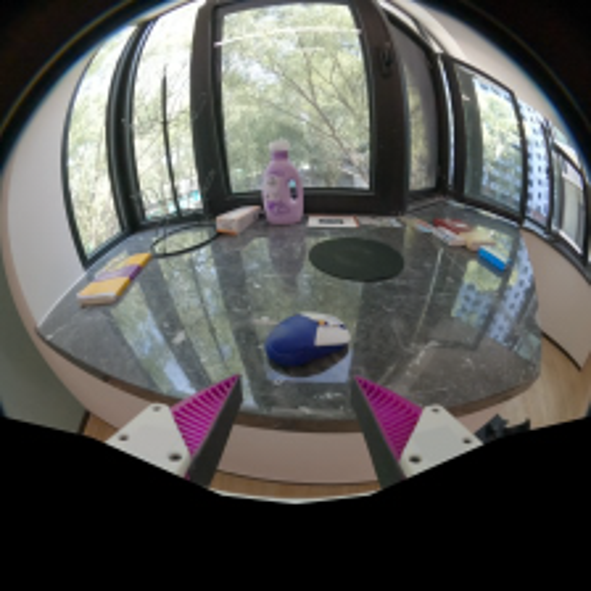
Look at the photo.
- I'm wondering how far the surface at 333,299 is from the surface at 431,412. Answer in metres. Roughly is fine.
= 0.30
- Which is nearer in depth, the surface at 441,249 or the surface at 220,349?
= surface at 220,349
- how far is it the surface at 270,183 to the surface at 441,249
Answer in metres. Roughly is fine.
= 0.54
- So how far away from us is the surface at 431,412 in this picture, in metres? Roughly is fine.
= 0.09
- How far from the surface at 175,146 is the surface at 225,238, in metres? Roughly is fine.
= 0.50
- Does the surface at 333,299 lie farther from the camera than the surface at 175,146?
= No.
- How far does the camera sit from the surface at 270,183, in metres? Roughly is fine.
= 0.65
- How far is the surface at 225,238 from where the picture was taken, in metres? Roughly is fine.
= 0.66
